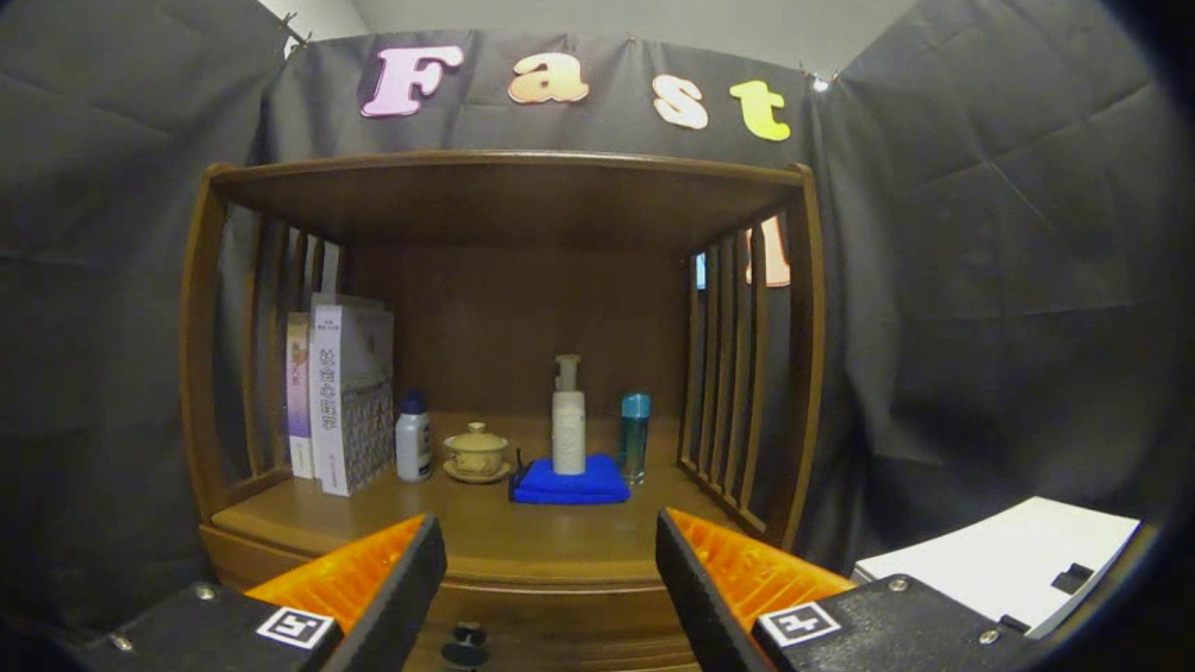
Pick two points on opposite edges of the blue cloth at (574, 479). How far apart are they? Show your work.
Physical span: about 11.7 cm
Opposite edges: (524, 479), (621, 479)
Apparent span = 621 - 524 = 97 px
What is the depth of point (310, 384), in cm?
45.4
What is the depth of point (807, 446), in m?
0.299
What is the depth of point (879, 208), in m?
0.923
